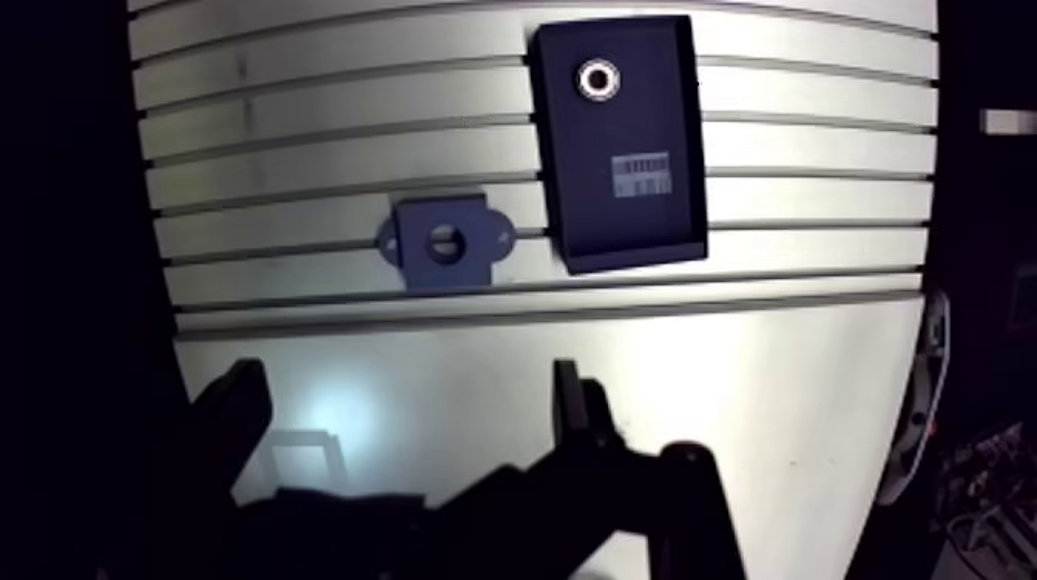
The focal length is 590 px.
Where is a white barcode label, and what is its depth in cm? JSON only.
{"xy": [642, 178], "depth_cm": 49.1}
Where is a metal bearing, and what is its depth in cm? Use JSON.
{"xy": [599, 73], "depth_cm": 45.5}
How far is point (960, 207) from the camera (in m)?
1.46
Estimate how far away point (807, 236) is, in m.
0.52
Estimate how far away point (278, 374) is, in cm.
54.6
